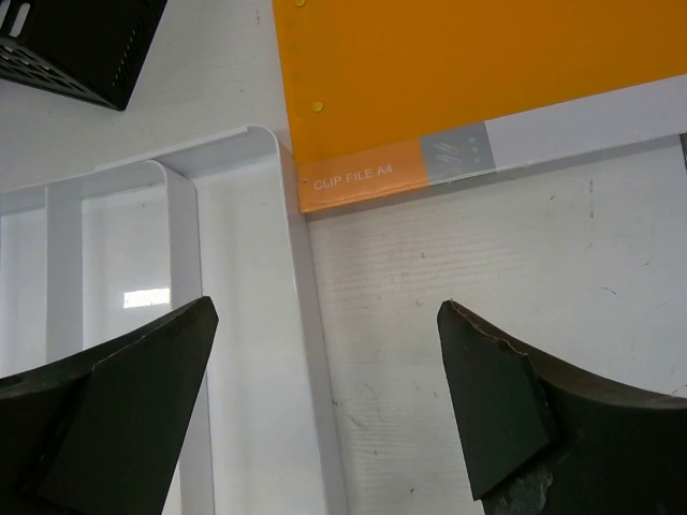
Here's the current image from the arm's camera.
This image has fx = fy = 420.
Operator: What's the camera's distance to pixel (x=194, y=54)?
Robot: approximately 33.4 cm
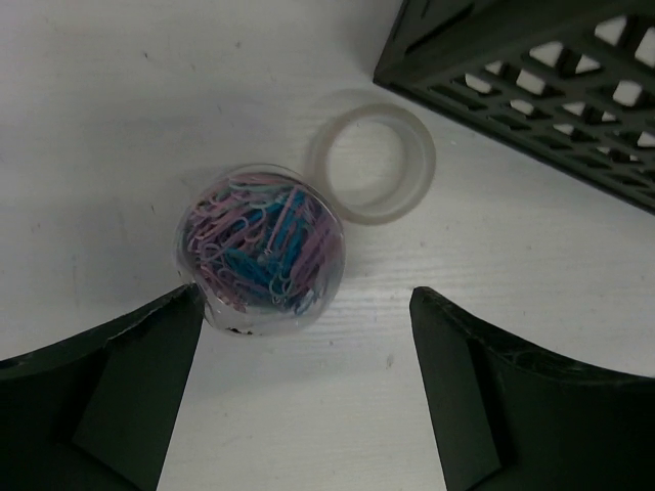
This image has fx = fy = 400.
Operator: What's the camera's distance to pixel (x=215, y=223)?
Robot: approximately 14.0 cm
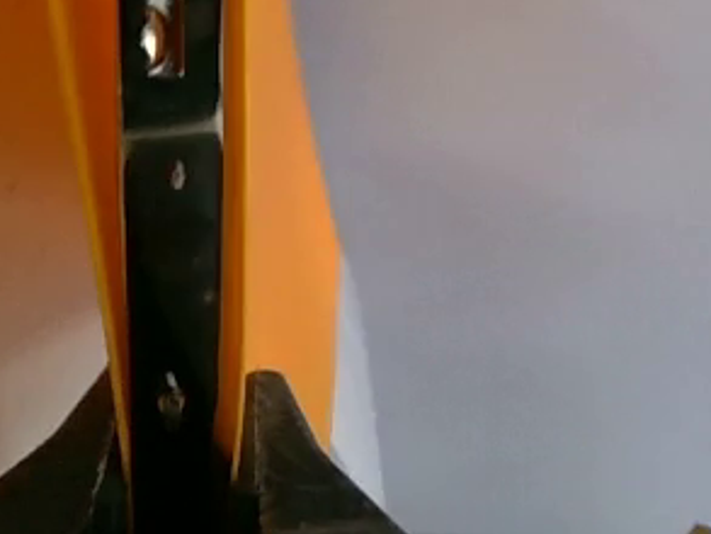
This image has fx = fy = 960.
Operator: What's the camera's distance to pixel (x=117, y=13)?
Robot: approximately 9.5 cm
